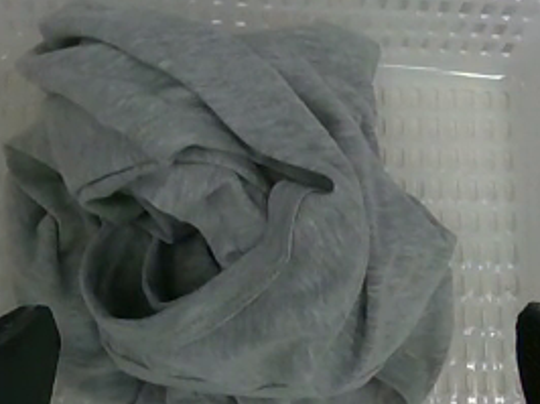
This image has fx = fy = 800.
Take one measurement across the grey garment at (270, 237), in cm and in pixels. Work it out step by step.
Actual span ≈ 19.1 cm
Edges: (11, 213), (451, 254)
Span in the image = sqrt((451 - 11)^2 + (254 - 213)^2) = 442 px
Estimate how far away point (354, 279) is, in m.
0.26
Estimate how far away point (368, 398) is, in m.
0.35
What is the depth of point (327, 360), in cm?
28.2
